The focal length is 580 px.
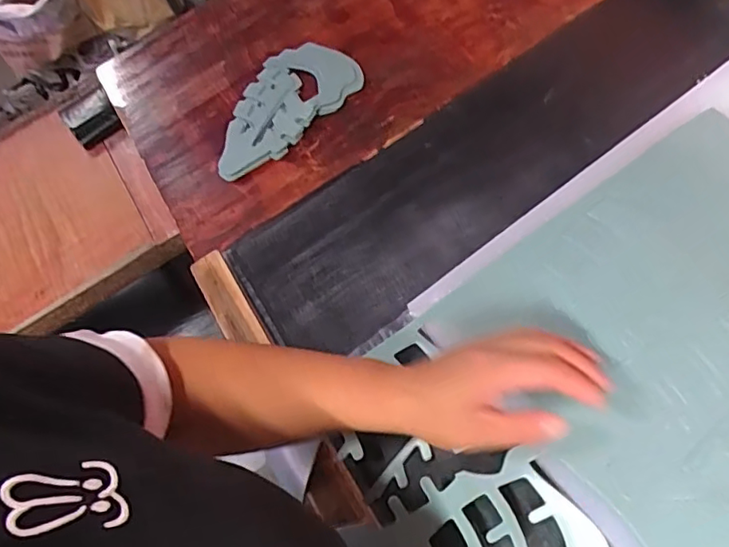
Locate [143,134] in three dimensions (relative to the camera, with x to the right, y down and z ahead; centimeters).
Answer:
(-28.4, -17.8, 73.7)

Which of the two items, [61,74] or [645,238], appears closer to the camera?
[645,238]

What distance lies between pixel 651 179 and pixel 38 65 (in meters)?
2.21

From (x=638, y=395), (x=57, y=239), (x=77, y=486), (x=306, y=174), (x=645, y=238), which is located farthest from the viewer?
(x=57, y=239)

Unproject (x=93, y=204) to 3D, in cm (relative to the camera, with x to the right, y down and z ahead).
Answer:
(-47.5, -12.1, 101.0)

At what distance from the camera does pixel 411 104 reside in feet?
2.06

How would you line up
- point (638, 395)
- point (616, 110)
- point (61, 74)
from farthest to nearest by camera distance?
point (61, 74)
point (616, 110)
point (638, 395)

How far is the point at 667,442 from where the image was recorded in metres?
0.39

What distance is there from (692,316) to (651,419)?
89 millimetres

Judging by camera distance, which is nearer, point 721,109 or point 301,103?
point 721,109

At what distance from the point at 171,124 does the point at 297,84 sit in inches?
6.48

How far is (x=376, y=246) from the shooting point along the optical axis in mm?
556

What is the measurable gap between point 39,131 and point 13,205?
0.17 metres

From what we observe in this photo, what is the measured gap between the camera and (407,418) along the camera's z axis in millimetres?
363

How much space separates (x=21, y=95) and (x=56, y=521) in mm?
2088

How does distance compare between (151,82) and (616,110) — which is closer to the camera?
(616,110)

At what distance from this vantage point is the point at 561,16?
636 millimetres

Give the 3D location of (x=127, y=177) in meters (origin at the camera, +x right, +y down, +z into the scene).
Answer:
(-0.418, -0.169, 1.013)

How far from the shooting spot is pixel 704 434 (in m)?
0.38

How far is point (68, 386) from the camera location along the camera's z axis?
11.11 inches

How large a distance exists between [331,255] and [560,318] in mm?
221

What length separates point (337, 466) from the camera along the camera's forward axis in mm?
442

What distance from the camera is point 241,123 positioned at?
676mm
